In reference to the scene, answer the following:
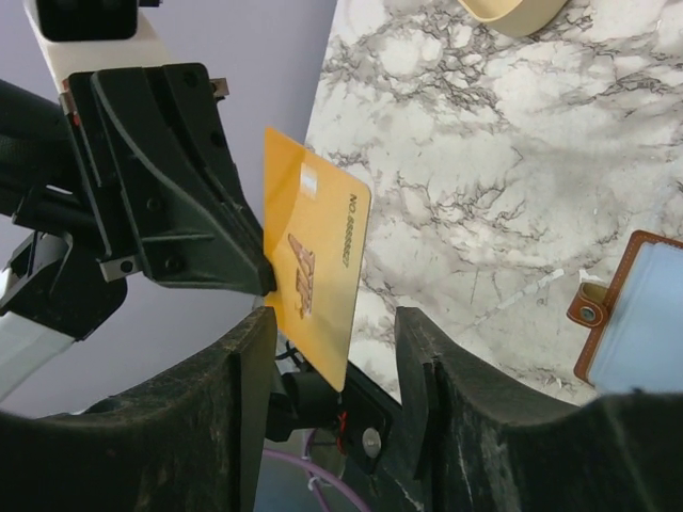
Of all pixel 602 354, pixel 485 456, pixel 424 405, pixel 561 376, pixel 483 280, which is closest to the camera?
pixel 485 456

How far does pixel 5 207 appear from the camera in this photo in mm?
279

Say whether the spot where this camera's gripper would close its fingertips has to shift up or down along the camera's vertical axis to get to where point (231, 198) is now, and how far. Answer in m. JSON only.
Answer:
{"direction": "up", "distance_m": 0.044}

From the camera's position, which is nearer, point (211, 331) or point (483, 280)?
point (483, 280)

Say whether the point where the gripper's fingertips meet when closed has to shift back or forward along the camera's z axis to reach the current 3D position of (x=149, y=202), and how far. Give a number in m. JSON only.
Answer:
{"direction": "forward", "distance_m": 0.070}

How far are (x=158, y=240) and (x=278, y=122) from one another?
0.538m

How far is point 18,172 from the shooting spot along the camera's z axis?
264 mm

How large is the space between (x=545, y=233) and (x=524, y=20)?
0.168 meters

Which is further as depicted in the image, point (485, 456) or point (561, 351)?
point (561, 351)

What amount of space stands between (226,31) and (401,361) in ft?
2.127

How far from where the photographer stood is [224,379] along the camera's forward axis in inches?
3.46

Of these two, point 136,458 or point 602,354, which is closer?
point 136,458

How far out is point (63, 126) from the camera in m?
0.268

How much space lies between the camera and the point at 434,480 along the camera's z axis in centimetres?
8.3

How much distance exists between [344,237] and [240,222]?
7.1 centimetres

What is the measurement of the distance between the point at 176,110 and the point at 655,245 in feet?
0.896

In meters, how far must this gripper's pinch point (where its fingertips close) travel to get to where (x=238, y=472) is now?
0.062

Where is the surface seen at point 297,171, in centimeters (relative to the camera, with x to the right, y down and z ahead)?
(-1.4, -2.7, 14.7)

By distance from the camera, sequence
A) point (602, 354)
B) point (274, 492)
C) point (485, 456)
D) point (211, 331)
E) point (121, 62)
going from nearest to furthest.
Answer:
point (485, 456), point (121, 62), point (602, 354), point (274, 492), point (211, 331)

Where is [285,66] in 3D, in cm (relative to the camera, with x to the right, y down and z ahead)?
(-8.4, -28.6, 70.2)

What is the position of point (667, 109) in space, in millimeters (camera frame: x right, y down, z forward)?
(203, -91, 278)

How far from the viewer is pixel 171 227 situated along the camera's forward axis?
22.2 centimetres

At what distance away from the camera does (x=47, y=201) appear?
11.47 inches

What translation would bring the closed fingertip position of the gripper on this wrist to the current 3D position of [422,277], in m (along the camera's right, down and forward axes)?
(0.080, 0.002, 0.300)

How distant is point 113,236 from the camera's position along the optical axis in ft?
0.754

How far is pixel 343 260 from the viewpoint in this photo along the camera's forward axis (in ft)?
0.464

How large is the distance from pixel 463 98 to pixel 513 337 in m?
0.225
